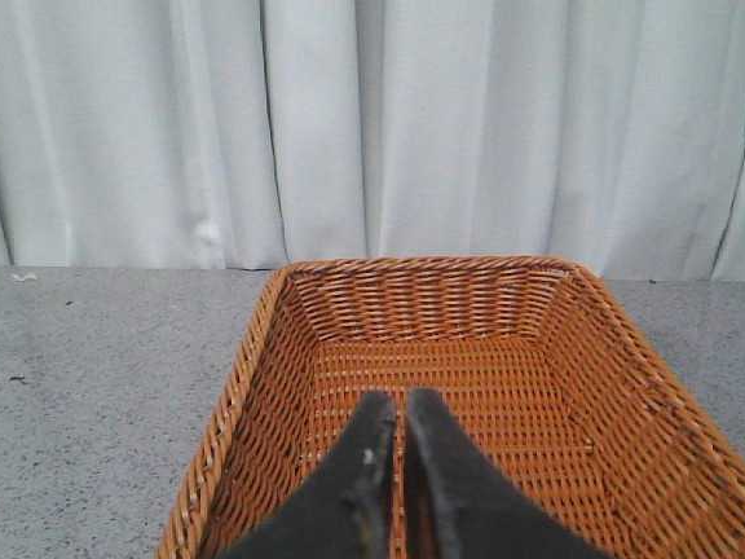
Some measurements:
### Is the brown basket at (545, 369) positioned less than 15 centimetres from the arm's fingertips? Return a boolean.
False

